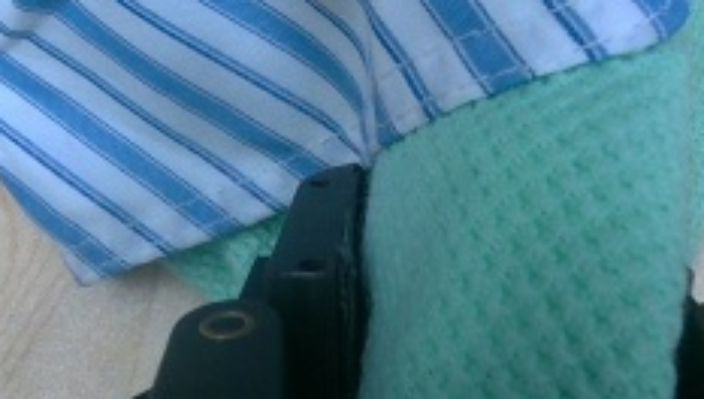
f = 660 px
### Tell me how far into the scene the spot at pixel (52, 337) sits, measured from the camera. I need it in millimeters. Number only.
123

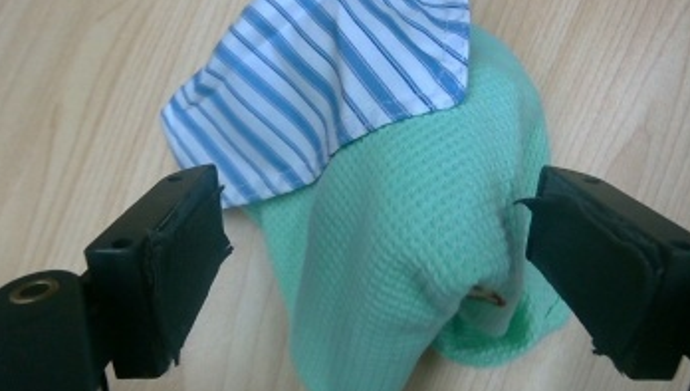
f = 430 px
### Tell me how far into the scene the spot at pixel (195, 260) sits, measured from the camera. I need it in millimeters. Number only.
90

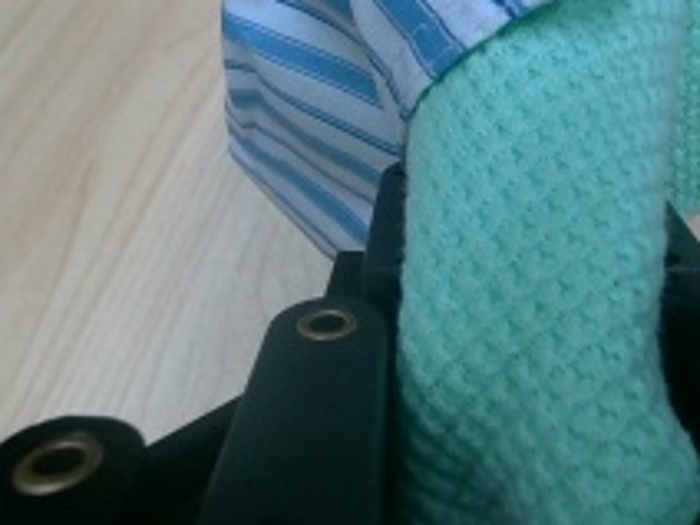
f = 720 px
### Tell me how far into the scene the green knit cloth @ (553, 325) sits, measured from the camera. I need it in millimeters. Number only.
71

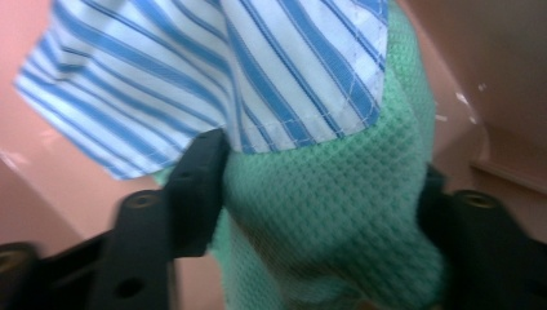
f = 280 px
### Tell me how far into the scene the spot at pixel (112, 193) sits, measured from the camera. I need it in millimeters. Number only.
134

